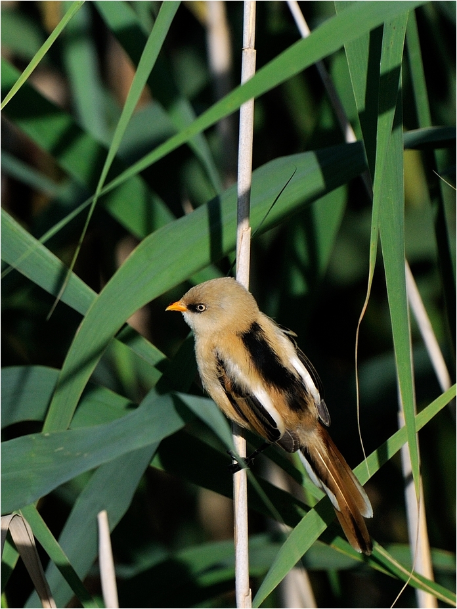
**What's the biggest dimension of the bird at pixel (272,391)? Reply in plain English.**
5.9 inches or so.

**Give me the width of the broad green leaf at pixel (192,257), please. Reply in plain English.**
Something like 0.9 inches.

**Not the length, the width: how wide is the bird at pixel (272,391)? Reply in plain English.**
About 1.8 inches.

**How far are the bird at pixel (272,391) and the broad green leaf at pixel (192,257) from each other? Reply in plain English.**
About 3.1 inches, straight-line.

